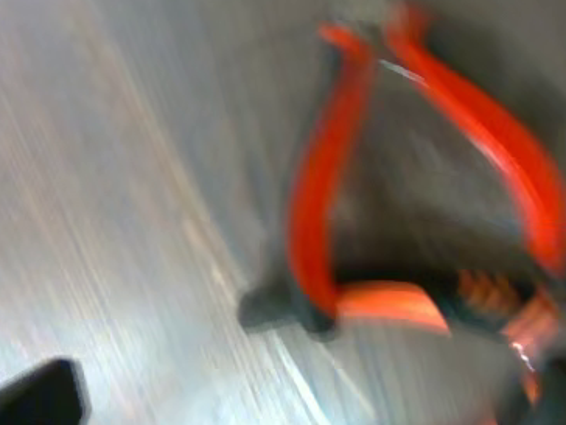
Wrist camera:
Judging by eye, the spot at 243,134 is 157 millimetres from the camera.
Straight-line distance, the spot at 126,368 to the spot at 89,13: 128 millimetres.
The depth of the spot at 67,56 is 163 millimetres.
The estimated depth of the spot at 89,13 from the camera is 157 millimetres.
